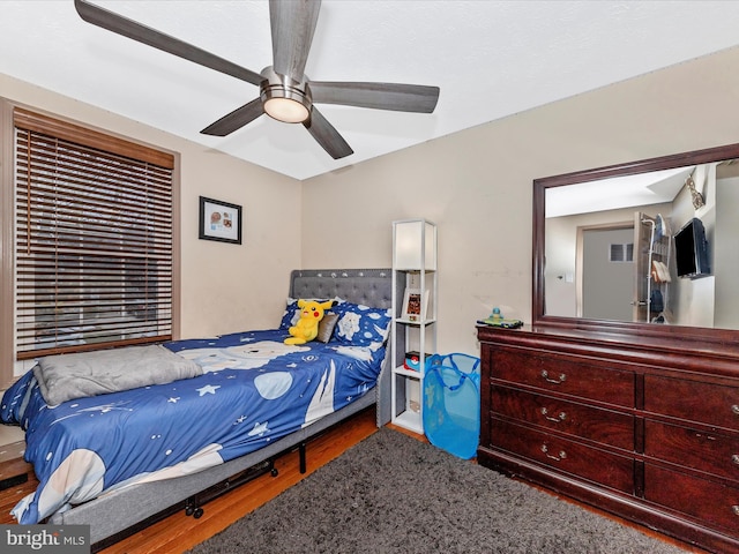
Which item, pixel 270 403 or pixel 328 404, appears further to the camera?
pixel 328 404

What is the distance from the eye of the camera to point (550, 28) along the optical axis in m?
1.56

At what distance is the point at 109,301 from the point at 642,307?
11.9 feet

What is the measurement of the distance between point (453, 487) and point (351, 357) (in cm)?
105

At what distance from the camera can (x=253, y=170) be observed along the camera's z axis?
332 centimetres

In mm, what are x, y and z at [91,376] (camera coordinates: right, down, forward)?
(-1297, 466, 1468)

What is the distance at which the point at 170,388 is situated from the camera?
1568 mm

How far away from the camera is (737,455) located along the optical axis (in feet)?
4.35

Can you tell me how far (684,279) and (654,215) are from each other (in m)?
0.40

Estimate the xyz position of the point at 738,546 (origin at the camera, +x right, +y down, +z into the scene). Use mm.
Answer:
(1543, 1128, 1314)

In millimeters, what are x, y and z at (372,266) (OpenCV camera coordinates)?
(29, -111, 3182)

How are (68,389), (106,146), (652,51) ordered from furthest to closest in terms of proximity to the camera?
1. (106,146)
2. (652,51)
3. (68,389)

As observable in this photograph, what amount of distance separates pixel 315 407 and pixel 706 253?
2.39 metres

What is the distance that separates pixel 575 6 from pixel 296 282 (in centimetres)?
317

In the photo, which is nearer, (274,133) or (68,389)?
(68,389)

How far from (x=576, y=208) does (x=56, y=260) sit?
3522 millimetres

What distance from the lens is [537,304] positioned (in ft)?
7.15

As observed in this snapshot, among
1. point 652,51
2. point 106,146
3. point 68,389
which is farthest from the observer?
point 106,146

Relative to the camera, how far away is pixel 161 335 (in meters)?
2.66

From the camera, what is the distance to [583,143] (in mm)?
2074

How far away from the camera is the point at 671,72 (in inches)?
71.1

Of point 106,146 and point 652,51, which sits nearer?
point 652,51

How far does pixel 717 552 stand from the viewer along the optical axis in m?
1.37
